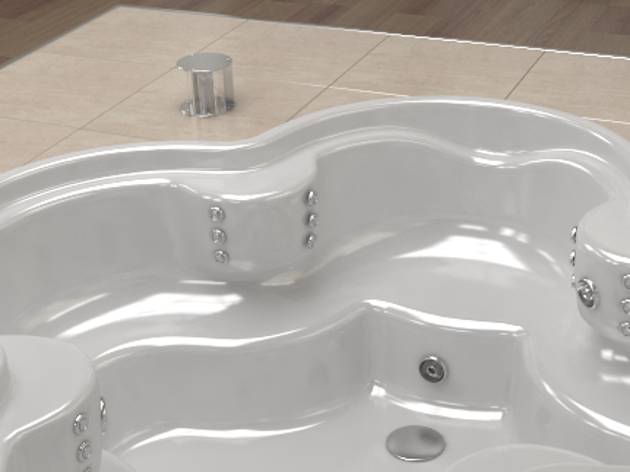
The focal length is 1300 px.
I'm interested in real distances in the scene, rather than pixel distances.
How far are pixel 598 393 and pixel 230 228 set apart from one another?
959 millimetres

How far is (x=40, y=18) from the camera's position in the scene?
433cm

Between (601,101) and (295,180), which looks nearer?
(295,180)

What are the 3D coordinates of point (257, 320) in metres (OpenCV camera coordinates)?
(-0.14, 0.21, 3.29)

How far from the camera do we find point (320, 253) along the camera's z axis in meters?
3.46

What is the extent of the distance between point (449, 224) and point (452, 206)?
51mm

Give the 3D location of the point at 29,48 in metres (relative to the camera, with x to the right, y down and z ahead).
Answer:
(-0.89, -0.58, 4.05)

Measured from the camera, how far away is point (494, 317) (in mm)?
3255

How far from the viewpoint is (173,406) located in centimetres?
328

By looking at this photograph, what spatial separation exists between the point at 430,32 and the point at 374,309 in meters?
1.10

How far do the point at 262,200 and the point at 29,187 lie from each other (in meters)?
0.57

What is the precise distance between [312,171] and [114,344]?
2.12ft

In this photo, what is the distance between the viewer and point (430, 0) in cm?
436

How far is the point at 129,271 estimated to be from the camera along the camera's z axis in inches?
131

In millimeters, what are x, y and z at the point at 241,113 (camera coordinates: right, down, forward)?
(-197, -332, 3495)

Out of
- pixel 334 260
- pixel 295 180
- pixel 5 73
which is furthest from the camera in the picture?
pixel 5 73

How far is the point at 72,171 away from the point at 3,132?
0.33 meters

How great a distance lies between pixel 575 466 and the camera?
2.04 meters

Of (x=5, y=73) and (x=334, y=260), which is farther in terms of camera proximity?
(x=5, y=73)

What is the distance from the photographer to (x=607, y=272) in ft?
9.24

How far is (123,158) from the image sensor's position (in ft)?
10.7

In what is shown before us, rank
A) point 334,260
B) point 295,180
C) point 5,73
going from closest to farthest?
point 295,180
point 334,260
point 5,73

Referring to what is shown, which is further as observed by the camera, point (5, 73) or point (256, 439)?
point (5, 73)
